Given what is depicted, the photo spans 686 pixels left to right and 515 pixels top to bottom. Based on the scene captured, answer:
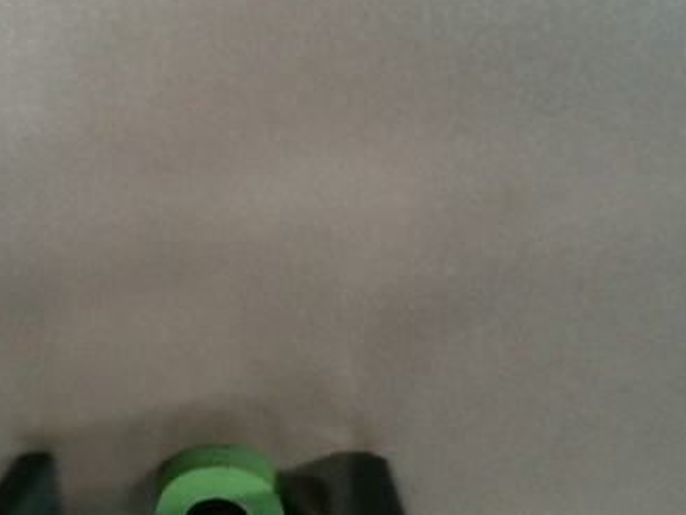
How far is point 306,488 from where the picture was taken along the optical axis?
0.514 feet

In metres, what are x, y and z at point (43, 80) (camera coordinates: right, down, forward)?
(-0.050, -0.030, 0.131)

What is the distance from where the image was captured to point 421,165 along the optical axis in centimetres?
14.3

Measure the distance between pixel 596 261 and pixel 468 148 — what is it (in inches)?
1.26

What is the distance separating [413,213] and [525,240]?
21 millimetres

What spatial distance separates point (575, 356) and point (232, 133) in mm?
75

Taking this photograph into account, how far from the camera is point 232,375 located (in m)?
0.149

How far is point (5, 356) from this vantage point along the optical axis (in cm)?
14.2

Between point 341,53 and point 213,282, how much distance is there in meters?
0.046

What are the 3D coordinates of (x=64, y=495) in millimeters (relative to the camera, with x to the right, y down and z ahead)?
(-53, 45, 151)

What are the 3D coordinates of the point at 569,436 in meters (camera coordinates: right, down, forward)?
(0.042, 0.034, 0.161)

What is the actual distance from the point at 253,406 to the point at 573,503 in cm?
6.5

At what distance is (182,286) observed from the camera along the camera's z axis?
143 millimetres

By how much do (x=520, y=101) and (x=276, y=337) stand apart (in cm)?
5.9

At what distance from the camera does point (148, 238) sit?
140 millimetres

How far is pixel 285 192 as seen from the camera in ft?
0.463

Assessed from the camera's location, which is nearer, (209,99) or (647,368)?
(209,99)

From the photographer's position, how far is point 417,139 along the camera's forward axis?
5.59 inches

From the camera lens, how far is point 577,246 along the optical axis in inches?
5.95

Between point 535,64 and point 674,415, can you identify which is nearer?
point 535,64
